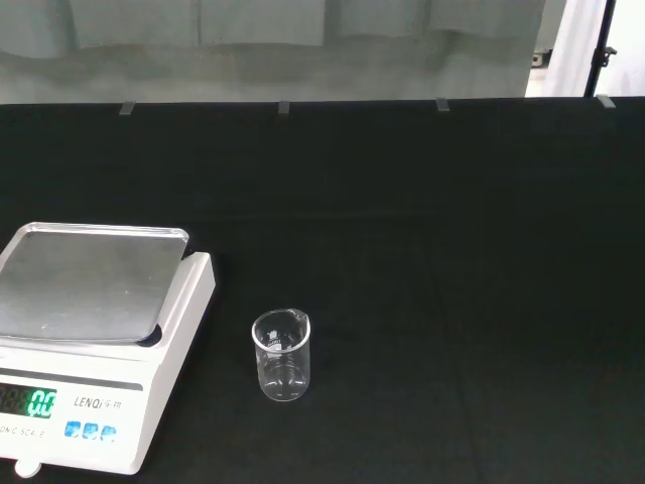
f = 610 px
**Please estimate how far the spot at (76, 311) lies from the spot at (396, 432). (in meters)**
0.318 m

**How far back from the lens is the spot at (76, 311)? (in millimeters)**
581 mm

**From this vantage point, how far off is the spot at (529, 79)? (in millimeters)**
1175 mm

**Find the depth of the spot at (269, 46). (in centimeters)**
105.8 cm

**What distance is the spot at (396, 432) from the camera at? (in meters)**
0.564 m

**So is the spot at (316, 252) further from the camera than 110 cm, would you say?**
nope

